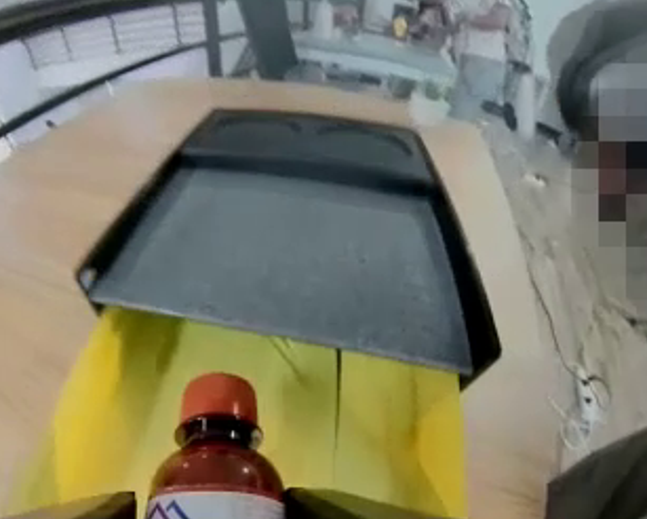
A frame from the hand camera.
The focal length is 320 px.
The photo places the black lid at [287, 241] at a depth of 19 centimetres.
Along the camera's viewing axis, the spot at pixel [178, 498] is 6 centimetres out.
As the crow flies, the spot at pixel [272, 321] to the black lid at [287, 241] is 6 centimetres.
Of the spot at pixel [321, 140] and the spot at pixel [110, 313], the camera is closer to the spot at pixel [110, 313].
